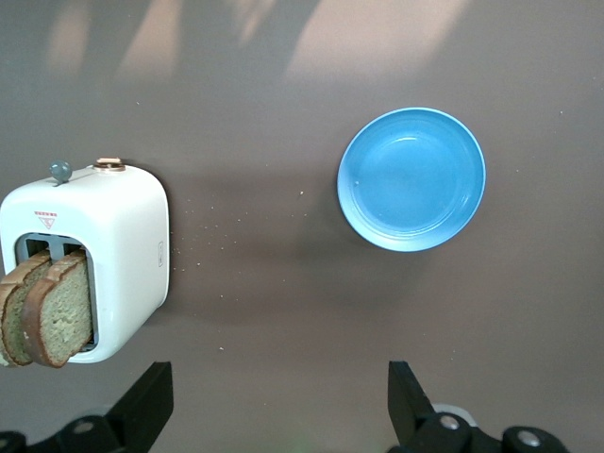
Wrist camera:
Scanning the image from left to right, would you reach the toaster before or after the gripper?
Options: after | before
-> before
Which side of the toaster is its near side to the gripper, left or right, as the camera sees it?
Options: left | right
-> right
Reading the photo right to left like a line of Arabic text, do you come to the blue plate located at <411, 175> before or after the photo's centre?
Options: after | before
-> before
